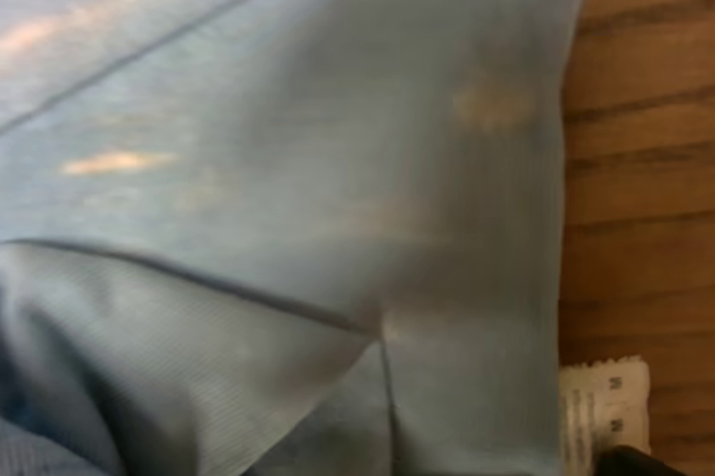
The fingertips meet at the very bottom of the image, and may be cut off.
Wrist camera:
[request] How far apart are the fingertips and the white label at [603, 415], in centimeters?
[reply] I estimate 4.8 centimeters.
